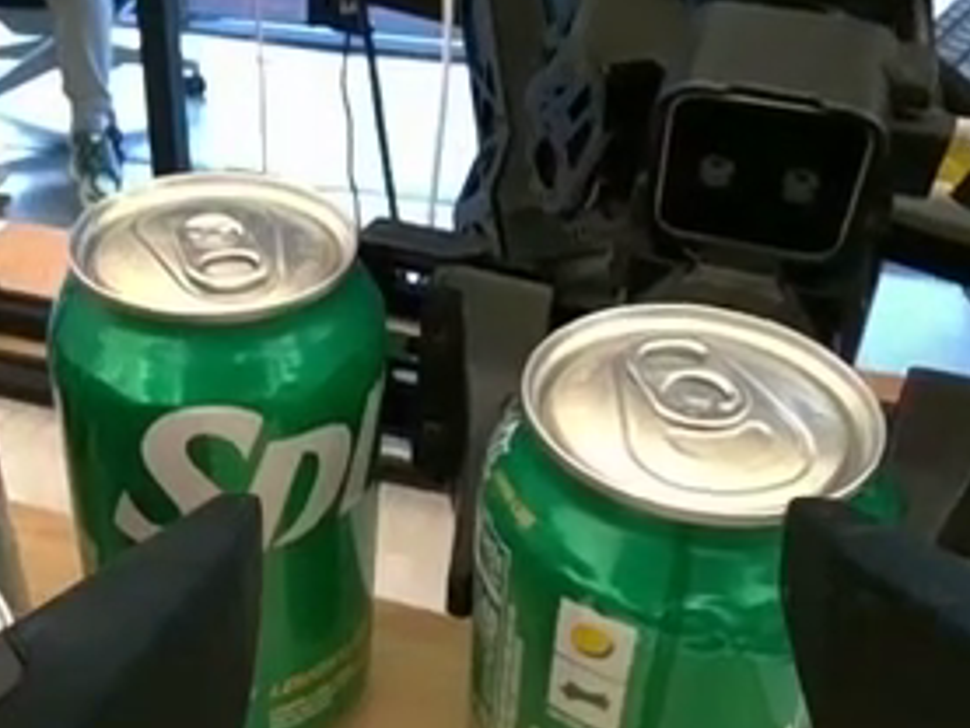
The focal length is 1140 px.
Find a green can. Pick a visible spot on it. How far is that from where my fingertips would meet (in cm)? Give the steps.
Where the fingertips would meet: at (489, 553), depth ~ 11.0 cm
Green can: at (215, 330), depth ~ 19.9 cm
Forward = object depth - fingertip depth = 19.9 - 11.0 = 8.9 cm
Right of the fingertips ~ -4.0 cm
Down from the fingertips ~ -2.3 cm
Total distance = sqrt(forward**2 + right**2 + down**2) = sqrt(8.9**2 + (-4.0)**2 + (-2.3)**2) = 10.0 cm
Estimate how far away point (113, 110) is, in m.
2.658
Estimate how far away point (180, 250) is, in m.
0.212
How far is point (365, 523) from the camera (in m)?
0.241
